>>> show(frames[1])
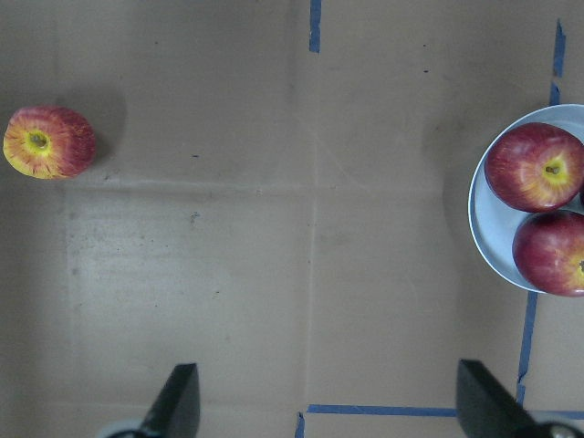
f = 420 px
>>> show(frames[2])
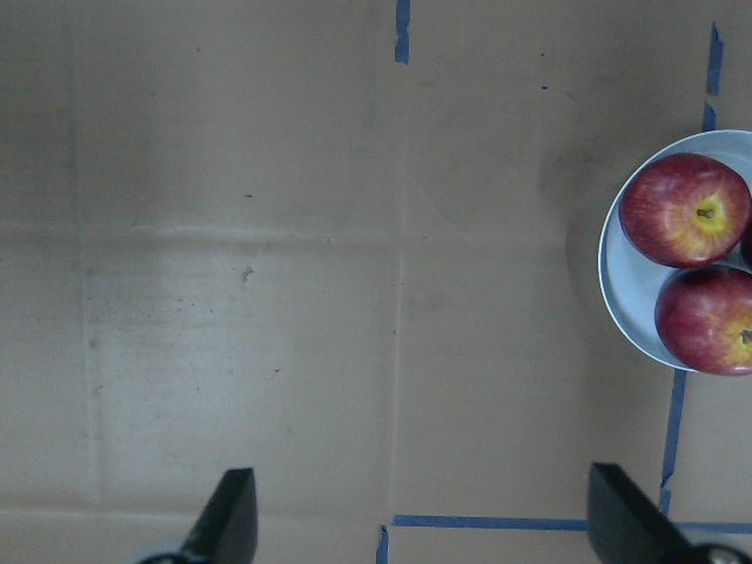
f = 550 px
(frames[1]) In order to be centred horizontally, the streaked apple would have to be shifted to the right.
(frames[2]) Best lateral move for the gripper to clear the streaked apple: left.
